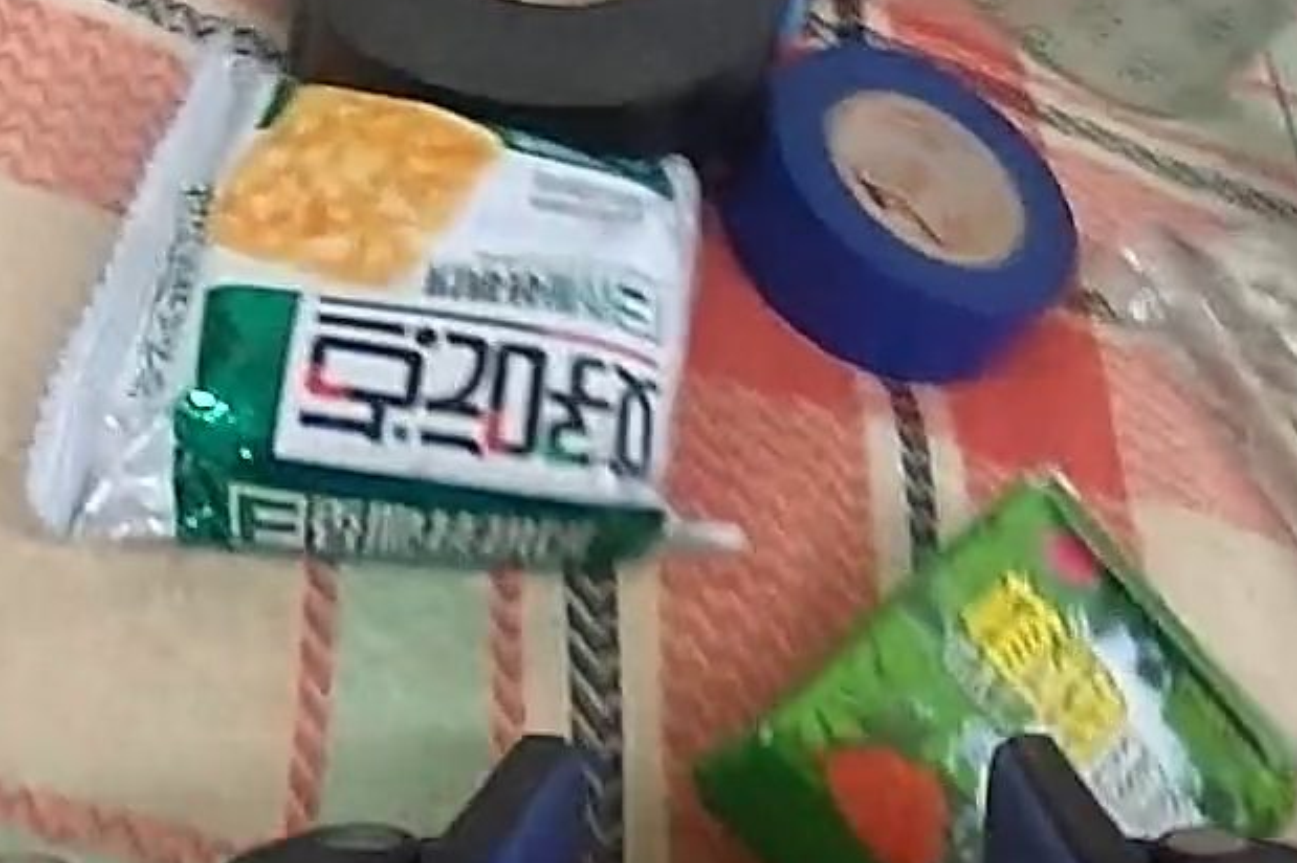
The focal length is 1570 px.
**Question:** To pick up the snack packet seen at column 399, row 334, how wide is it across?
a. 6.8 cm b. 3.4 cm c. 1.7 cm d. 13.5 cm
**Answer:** a.

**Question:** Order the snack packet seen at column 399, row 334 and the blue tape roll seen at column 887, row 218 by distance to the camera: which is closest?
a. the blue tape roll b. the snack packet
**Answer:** b.

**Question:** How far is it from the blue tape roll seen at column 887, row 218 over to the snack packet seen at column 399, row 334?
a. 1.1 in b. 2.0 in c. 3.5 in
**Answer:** c.

